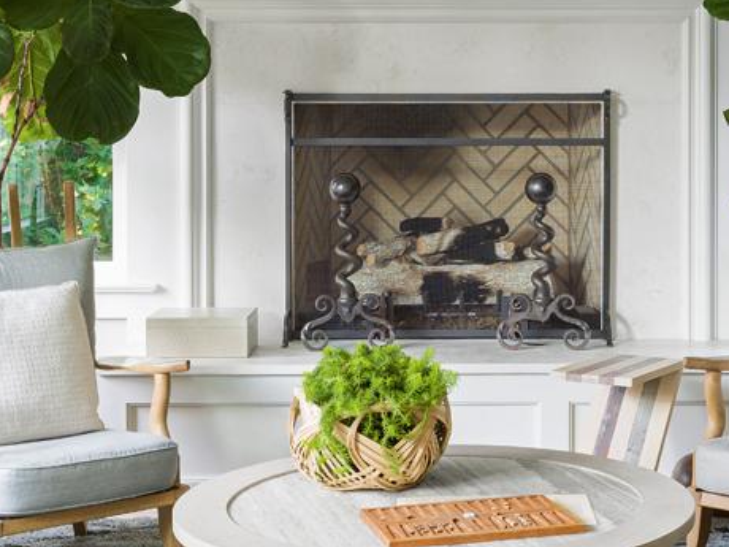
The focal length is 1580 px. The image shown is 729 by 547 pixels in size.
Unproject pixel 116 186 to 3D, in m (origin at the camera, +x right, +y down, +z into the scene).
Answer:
(-0.83, -0.30, 5.36)

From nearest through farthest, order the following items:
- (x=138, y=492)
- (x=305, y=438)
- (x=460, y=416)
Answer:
(x=305, y=438) < (x=138, y=492) < (x=460, y=416)

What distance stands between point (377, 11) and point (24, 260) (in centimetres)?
147

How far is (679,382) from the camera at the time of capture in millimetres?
4561

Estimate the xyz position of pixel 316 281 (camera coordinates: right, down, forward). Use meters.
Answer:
(-0.16, 0.02, 5.42)

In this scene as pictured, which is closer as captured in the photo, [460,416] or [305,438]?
[305,438]

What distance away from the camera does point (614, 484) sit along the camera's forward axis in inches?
137

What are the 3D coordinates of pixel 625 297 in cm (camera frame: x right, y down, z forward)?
(88, 8, 532)

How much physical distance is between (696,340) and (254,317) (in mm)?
1474

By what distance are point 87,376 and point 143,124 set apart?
119cm

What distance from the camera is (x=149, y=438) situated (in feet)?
14.0

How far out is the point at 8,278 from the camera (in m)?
4.43

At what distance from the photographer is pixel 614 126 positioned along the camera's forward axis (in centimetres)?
525

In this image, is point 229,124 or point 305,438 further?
point 229,124

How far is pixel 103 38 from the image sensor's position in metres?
4.43

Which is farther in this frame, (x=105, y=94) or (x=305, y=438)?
(x=105, y=94)

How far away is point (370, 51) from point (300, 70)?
0.79 ft

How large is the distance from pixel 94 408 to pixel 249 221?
1153 millimetres

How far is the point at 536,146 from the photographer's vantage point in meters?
5.33

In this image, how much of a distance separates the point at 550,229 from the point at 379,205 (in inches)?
23.2

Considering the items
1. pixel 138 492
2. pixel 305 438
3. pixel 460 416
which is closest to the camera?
pixel 305 438

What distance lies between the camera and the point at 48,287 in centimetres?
440

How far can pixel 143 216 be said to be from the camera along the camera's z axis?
533 cm
